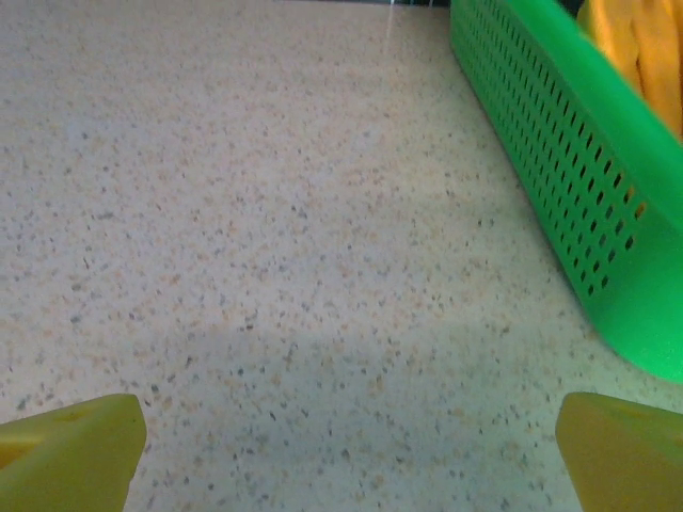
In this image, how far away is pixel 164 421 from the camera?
0.503ft

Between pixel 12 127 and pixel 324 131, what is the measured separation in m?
0.192

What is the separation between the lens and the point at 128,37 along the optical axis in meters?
0.328

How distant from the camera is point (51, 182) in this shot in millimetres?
226

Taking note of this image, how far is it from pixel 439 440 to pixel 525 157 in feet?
0.497

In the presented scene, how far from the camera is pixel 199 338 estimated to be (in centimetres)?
17.4

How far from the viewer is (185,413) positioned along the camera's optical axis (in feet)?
0.510

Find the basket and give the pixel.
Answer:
(555, 159)

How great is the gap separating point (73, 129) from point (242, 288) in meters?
0.166

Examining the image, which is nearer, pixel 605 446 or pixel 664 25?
pixel 605 446

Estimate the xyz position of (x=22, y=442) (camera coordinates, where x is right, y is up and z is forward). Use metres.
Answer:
(-0.054, -0.031, 0.070)

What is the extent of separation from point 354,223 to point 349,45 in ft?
0.638

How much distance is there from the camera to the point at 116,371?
0.164 m

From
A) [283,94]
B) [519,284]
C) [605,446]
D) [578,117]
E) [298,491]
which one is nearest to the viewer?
[605,446]

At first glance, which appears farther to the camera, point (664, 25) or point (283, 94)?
point (283, 94)

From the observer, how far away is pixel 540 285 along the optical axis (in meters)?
0.198

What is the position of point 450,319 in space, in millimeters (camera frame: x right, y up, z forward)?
(48, -26, 185)

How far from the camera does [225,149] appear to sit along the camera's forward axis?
0.818ft
